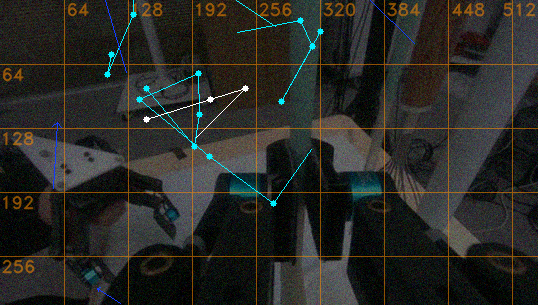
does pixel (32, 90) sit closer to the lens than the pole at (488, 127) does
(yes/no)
no

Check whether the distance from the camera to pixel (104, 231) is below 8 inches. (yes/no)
no

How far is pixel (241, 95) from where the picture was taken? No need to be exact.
About 78 inches.

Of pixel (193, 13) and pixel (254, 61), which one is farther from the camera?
Pixel (193, 13) is farther.

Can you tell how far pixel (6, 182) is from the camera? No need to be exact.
It's about 13 inches away.

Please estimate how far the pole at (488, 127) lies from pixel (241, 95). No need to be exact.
My estimate is 75 inches.

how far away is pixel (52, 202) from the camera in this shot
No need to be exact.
11 inches or so.

